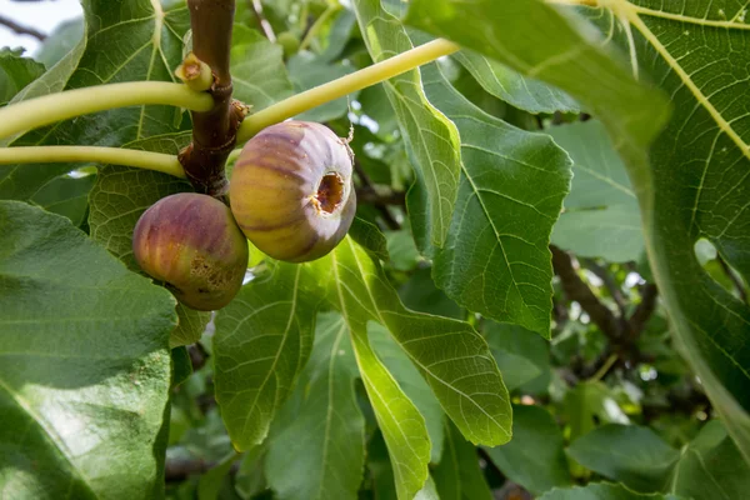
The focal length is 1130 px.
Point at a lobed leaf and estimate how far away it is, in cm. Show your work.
Position in the image: (500, 214)
Endpoints: (433, 64), (518, 324)
Size in the image = sqrt((518 - 433)**2 + (324 - 64)**2) = 274 px
Physical size ~ 9.5 cm
Distance = focal length * physical size / size in the image = 1130 * 9.5 / 274 = 39.2 cm
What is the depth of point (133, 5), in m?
0.418
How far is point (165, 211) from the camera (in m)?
0.339
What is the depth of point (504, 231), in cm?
39.1
